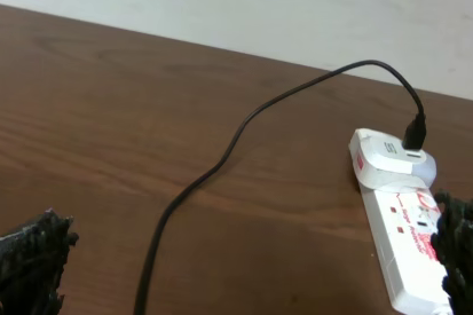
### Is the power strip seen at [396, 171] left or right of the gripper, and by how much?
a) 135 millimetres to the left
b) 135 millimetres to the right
b)

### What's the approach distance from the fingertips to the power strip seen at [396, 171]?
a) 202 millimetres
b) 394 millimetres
a)

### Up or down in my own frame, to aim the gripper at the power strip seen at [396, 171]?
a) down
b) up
a)

